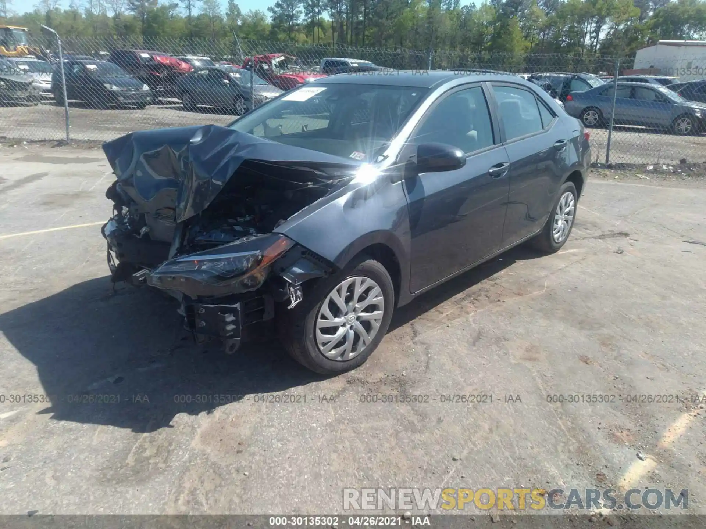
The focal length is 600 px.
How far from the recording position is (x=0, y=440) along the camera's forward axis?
3.11 metres

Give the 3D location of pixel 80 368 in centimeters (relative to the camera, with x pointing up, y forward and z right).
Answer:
(-66, 379, -173)

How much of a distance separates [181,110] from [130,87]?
1.72 meters

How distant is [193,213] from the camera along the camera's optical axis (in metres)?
3.52

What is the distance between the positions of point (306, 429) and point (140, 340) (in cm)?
157

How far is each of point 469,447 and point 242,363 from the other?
1564 millimetres

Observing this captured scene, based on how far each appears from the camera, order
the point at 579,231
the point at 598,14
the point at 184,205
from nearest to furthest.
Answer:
the point at 184,205 < the point at 579,231 < the point at 598,14

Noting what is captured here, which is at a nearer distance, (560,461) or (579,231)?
(560,461)

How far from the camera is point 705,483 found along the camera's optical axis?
2.92 meters

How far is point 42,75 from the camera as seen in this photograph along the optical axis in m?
19.5

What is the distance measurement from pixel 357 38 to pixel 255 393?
2787 inches

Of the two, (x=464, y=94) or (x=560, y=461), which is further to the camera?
(x=464, y=94)

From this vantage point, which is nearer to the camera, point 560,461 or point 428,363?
point 560,461

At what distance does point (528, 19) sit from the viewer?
215 ft

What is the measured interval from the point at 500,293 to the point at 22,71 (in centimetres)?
1874

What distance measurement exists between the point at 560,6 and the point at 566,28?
1123 centimetres

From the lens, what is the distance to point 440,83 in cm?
450

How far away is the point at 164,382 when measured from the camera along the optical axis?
364 cm

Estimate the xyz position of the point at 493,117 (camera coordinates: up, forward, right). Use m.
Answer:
(1.21, 4.88, 1.15)

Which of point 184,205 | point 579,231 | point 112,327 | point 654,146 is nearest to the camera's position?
point 184,205

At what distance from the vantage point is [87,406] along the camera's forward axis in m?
3.39

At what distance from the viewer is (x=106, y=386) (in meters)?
3.59

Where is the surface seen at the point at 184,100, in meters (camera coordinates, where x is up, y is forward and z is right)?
(4.84, 17.58, -4.99)
